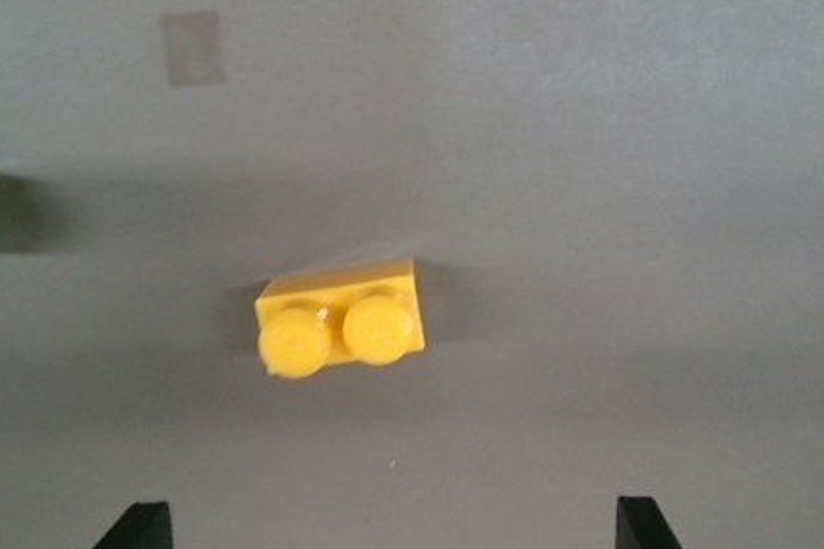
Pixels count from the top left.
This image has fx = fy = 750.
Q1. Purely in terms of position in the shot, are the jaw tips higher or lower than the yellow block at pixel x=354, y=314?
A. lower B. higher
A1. A

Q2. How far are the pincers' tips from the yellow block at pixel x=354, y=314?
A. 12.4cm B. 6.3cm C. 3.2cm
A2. A

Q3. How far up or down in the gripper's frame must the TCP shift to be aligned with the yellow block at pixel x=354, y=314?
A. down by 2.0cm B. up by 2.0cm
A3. B

